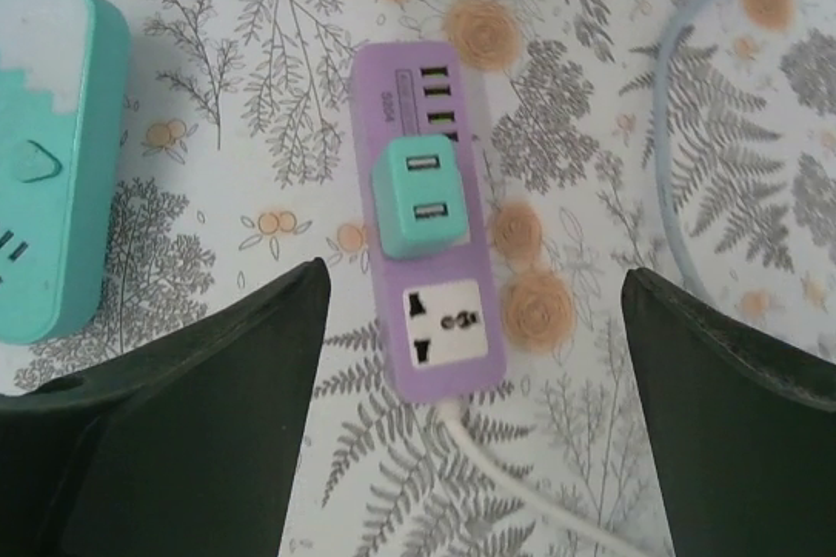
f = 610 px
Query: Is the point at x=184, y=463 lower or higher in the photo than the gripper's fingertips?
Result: Lower.
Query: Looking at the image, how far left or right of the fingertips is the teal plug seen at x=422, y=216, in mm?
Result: Left 20 millimetres.
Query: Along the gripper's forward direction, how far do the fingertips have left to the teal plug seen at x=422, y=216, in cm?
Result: 5.5 centimetres.
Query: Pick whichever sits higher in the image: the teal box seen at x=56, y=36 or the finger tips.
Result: The teal box seen at x=56, y=36.
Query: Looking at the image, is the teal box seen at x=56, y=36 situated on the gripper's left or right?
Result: Left.
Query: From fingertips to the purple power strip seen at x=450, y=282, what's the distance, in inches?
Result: 4.6 inches.
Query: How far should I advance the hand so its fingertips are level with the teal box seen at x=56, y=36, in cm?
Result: 10.6 centimetres.
